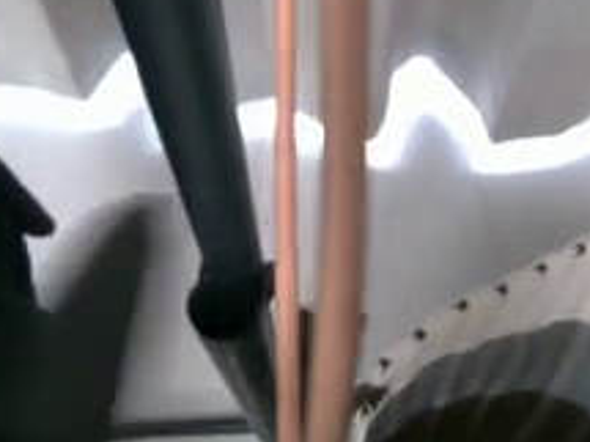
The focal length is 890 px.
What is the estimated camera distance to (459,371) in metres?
0.779

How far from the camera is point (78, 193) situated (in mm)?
1119

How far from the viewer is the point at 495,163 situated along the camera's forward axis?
1.131 m

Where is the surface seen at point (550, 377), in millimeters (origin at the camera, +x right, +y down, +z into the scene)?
(250, 153, 849)

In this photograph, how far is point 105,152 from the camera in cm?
112.9

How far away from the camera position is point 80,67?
3.383ft

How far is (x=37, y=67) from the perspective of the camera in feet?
3.345

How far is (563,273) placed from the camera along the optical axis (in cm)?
64.3

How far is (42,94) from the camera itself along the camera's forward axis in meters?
1.075

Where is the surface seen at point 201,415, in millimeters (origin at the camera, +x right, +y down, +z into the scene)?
(-107, 225, 1026)

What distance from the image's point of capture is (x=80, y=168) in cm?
112.4
